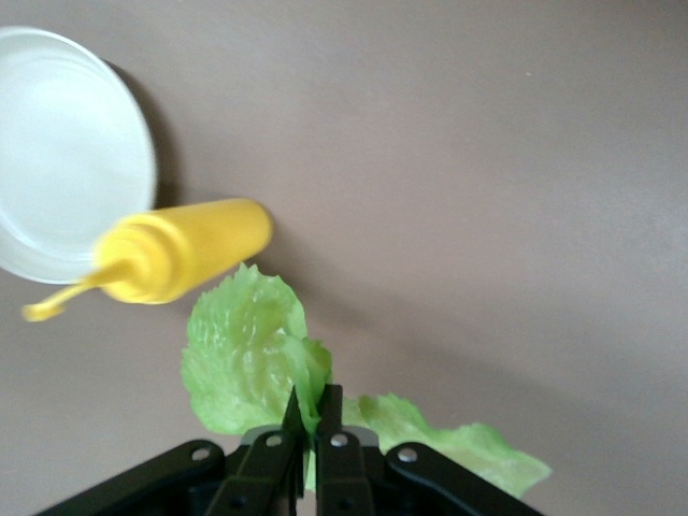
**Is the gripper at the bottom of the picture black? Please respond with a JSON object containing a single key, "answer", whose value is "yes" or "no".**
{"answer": "yes"}

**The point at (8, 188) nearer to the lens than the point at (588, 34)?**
No

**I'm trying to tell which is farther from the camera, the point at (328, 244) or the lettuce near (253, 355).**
The point at (328, 244)

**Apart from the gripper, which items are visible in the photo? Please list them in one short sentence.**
The photo shows a white round dish, a yellow squeeze bottle and green lettuce on a plain surface.

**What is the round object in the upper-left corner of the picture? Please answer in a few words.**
A white plate or shallow dish

